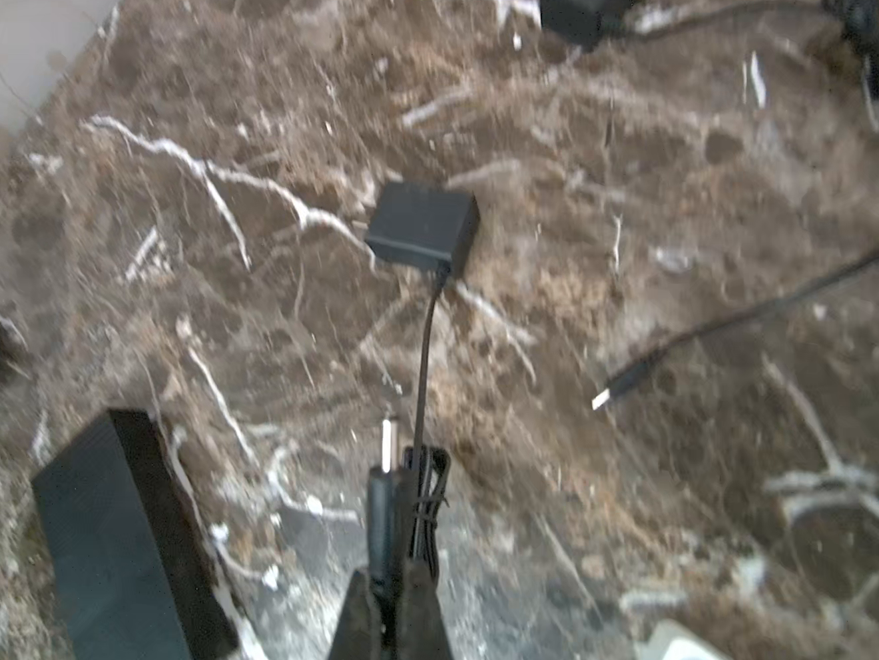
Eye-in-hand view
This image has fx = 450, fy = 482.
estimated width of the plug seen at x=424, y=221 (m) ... 0.052
